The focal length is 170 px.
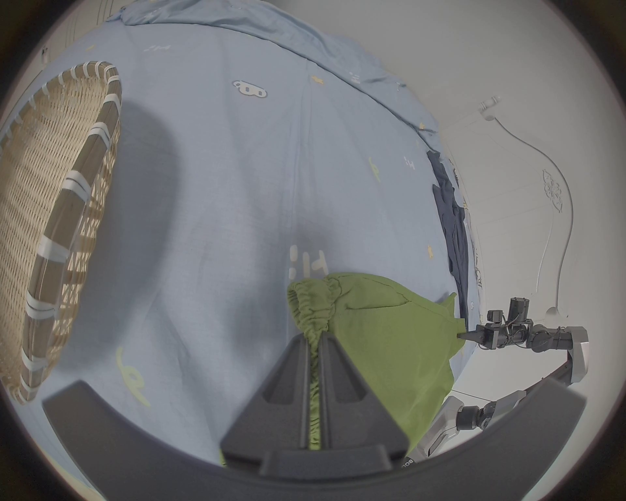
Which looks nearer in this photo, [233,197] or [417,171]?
[233,197]

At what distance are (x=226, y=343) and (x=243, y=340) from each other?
0.047ft

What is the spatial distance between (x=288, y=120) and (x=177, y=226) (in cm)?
19.2

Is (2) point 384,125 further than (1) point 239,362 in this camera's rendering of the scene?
Yes

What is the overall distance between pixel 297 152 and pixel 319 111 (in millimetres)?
125

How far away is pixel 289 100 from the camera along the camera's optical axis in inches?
7.98

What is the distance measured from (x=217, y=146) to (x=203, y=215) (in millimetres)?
76

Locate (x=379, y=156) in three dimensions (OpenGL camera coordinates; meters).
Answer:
(0.131, 0.188, -0.298)

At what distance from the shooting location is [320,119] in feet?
0.747

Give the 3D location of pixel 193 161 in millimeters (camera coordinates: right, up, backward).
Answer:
(-110, 81, -123)

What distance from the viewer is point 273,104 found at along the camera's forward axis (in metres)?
0.184

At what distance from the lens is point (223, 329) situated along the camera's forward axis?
0.115 metres

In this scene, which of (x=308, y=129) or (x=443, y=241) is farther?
(x=443, y=241)

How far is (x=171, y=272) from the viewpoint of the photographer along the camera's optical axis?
0.103 metres

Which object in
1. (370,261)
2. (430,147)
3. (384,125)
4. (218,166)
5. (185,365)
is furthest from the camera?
(430,147)

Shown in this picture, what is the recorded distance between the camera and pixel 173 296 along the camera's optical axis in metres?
0.101

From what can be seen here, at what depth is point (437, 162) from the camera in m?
0.541

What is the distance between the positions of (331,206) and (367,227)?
0.207 ft

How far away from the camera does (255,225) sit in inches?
5.74

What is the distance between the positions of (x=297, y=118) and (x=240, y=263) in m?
0.213

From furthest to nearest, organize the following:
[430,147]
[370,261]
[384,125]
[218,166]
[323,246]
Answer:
[430,147] → [384,125] → [370,261] → [323,246] → [218,166]

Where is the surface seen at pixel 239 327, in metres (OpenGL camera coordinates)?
(-0.060, -0.062, -0.122)

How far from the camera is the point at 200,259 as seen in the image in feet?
0.382
